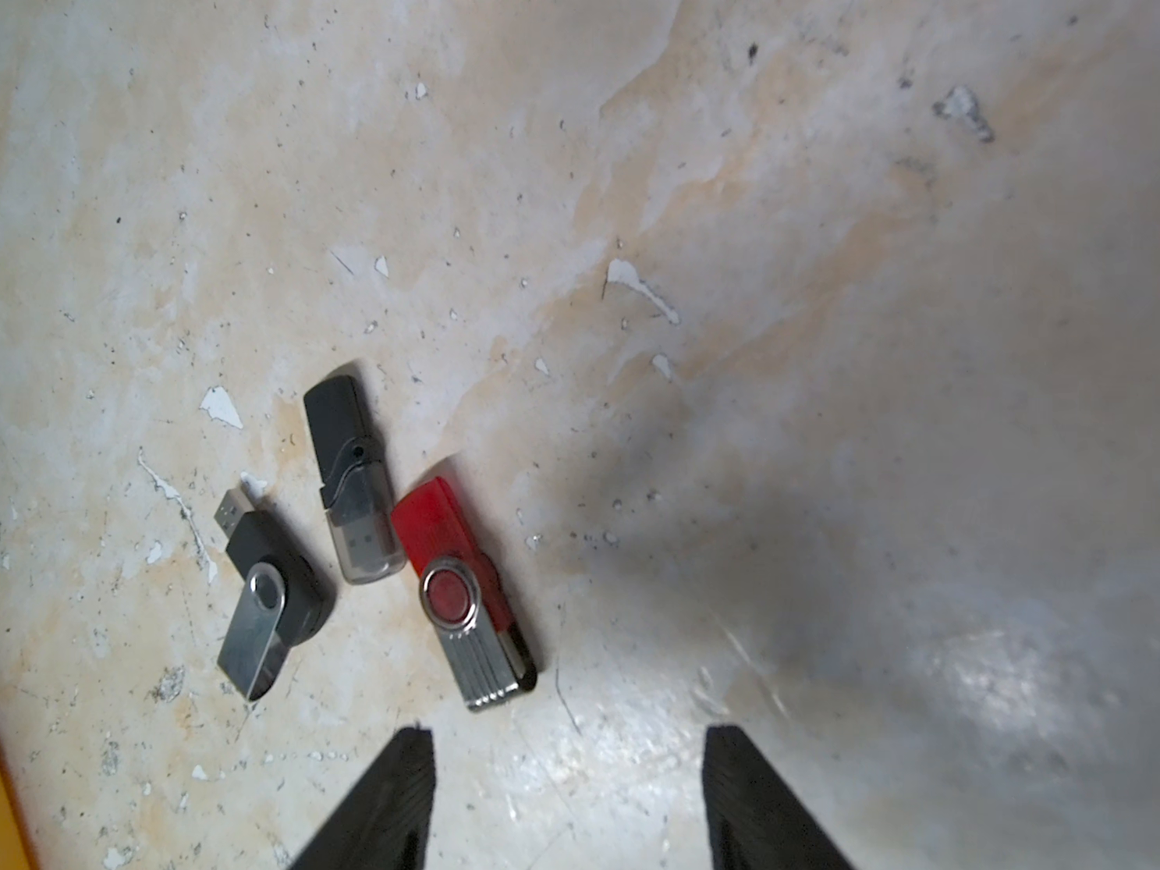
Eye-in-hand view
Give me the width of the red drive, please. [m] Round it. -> 0.02 metres
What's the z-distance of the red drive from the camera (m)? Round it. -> 0.13 metres
